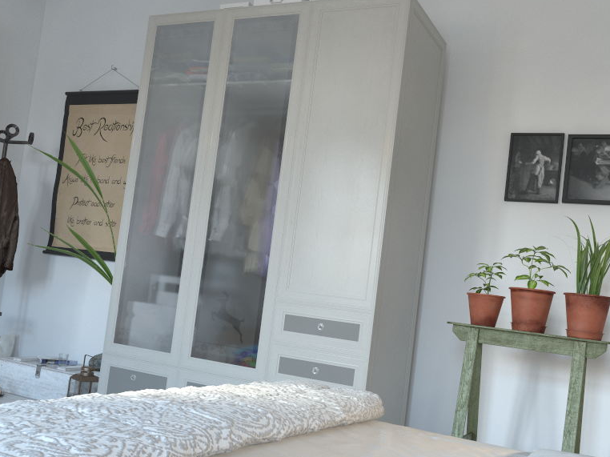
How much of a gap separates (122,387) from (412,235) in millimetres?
1626

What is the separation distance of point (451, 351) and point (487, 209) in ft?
2.43

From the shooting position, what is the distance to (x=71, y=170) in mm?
3930

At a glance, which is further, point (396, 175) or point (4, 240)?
point (4, 240)

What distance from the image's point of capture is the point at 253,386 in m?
1.49

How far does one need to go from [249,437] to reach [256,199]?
4986mm

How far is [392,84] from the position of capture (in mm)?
3111

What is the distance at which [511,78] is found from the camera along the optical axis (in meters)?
3.65

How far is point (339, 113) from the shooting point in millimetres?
3205

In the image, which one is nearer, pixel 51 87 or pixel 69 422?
pixel 69 422

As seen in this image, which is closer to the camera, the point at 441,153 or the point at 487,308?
the point at 487,308

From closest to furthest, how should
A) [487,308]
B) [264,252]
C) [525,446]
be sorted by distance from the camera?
[487,308] → [525,446] → [264,252]

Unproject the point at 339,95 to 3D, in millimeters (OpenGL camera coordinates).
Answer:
(156, 596, -3217)

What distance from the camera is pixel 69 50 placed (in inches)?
198

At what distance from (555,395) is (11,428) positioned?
9.90 feet

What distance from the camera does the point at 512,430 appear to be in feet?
11.2

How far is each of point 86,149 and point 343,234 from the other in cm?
240

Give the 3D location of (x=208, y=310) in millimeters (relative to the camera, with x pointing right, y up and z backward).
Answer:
(-822, -696, -6006)

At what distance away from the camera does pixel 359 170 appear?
123 inches

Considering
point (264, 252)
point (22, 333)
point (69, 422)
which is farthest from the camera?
point (264, 252)

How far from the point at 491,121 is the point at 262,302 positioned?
3.08 metres

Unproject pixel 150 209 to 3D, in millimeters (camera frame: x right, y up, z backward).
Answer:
(-1353, 167, -6167)

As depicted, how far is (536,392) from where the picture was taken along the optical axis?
133 inches
